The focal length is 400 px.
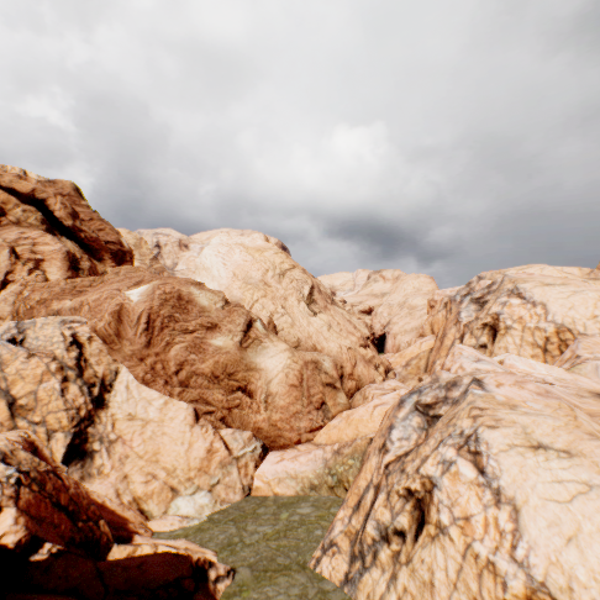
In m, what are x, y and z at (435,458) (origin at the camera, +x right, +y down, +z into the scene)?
(4.32, 5.04, 12.16)

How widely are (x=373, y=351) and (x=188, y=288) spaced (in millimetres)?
21156

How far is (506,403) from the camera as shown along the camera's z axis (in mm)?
12675

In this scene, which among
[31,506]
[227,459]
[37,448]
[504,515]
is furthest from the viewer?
[227,459]

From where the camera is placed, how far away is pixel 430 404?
15.6m

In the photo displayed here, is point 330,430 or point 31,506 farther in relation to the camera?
point 330,430

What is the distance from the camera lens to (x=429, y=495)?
11708 millimetres

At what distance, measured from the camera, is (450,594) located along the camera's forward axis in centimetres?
995

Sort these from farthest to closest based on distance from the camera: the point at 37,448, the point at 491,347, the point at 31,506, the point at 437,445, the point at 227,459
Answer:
the point at 491,347 → the point at 227,459 → the point at 37,448 → the point at 31,506 → the point at 437,445

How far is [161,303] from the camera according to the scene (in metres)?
27.9

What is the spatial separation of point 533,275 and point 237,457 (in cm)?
3227

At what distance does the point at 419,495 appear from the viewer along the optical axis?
12.1m

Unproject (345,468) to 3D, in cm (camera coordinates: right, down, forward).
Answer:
(269, 979, 2265)

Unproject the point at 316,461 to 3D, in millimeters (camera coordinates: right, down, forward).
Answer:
(1130, 10095, 24552)

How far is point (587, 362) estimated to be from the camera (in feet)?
75.0

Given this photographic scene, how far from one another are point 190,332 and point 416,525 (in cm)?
2004

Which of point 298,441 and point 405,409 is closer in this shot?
point 405,409

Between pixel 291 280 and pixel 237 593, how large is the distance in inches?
1039

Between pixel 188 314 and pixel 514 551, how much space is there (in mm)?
23783

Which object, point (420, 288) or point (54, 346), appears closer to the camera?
point (54, 346)

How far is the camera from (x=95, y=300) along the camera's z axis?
28257 millimetres

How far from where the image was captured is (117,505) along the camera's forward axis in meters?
20.0

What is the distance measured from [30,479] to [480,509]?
48.8 ft
